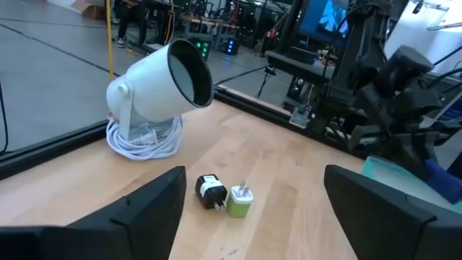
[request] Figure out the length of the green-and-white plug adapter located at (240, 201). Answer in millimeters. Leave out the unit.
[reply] 47
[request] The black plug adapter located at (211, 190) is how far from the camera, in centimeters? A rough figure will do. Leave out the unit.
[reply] 33
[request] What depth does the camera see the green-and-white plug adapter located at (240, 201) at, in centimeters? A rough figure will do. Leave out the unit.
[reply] 32
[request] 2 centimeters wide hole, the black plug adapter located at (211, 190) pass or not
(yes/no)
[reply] No
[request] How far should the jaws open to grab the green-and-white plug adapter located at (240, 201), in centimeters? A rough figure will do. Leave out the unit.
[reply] 3
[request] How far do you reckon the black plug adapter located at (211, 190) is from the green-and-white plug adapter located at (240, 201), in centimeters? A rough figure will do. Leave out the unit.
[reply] 4
